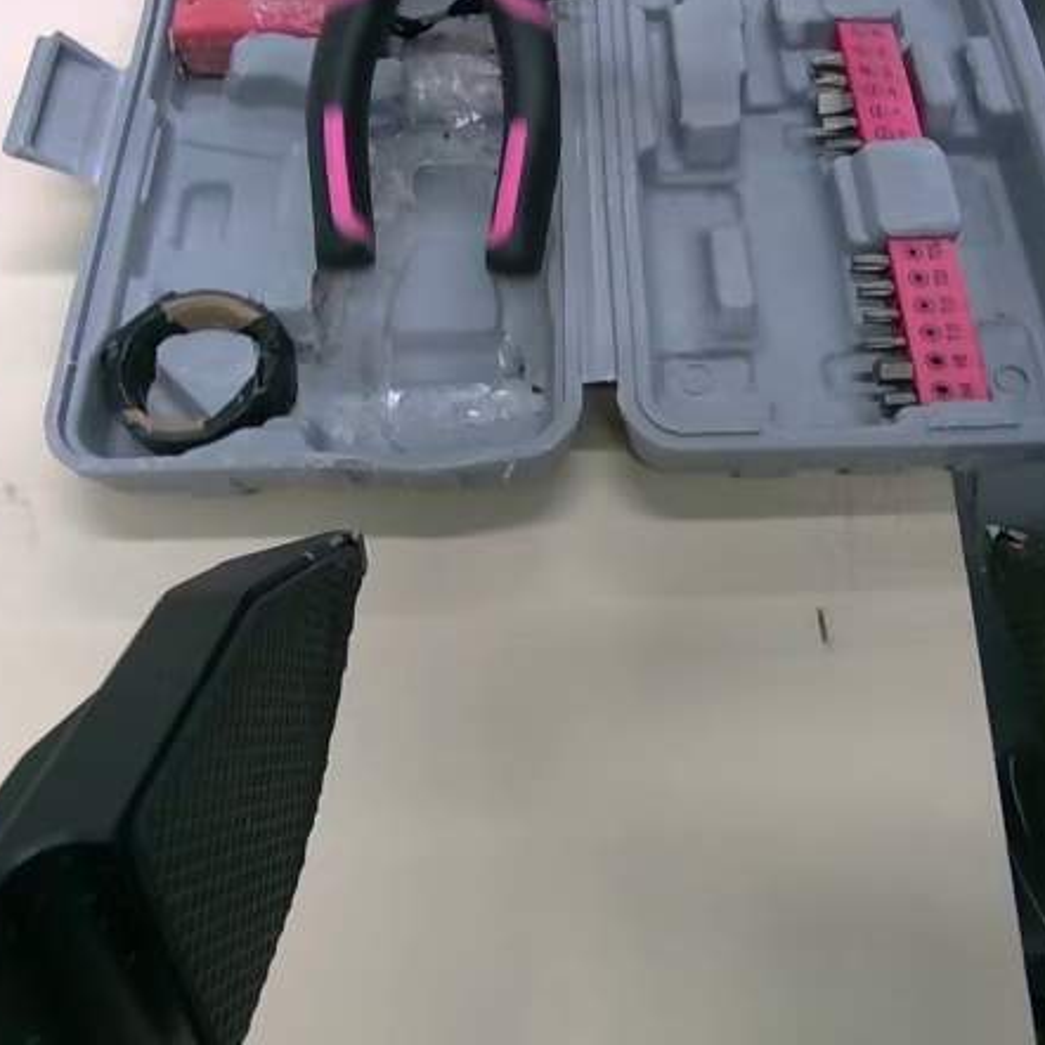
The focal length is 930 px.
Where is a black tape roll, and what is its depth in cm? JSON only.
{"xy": [268, 393], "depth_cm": 21.5}
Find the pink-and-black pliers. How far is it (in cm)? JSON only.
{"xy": [358, 10], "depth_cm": 22.3}
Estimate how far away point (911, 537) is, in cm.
20.7
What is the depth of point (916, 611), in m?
0.200
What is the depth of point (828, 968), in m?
0.173
